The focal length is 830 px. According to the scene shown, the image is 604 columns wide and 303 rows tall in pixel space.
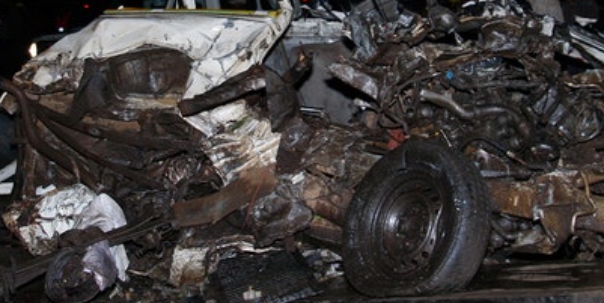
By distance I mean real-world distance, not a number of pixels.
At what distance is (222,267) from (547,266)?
1.80 m

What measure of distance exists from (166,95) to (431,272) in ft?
7.76

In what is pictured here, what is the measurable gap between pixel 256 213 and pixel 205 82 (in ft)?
2.98

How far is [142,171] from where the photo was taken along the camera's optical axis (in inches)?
214

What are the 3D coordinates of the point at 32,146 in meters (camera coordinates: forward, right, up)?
(5.75, -1.81, 0.03)

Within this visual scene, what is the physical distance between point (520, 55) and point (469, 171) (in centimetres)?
94

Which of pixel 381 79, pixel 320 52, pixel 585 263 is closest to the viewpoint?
pixel 585 263

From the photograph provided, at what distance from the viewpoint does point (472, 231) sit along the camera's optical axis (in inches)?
147

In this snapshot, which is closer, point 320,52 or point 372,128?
point 372,128

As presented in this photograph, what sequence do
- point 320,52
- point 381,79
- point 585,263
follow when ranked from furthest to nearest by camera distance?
point 320,52, point 381,79, point 585,263

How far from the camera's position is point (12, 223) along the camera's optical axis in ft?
18.1

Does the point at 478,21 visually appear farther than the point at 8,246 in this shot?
No

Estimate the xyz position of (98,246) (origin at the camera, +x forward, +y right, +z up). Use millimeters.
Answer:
(4909, -1163, -543)

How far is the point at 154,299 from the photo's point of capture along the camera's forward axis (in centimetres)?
497

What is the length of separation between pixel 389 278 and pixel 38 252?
8.14ft

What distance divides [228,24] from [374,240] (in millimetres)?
1899

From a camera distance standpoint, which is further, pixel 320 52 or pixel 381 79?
pixel 320 52

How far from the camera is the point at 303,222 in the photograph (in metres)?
4.74

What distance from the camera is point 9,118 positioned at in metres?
6.84

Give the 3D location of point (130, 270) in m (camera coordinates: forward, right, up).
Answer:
(5.22, -1.05, -0.73)

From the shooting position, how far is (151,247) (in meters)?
5.09

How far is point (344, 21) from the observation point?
4.93 metres

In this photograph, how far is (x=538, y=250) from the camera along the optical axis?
4079mm
